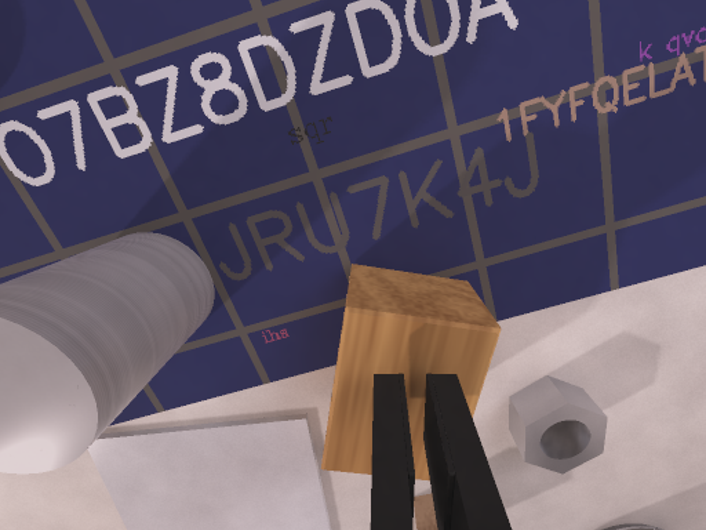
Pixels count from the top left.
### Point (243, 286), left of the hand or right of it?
Left

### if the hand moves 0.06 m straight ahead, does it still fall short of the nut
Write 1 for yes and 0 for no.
0

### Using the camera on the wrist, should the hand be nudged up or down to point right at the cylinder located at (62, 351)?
Up

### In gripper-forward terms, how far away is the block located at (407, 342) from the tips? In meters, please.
About 0.006 m

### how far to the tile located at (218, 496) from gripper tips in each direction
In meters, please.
Left by 0.085 m, then down by 0.085 m, then forward by 0.041 m

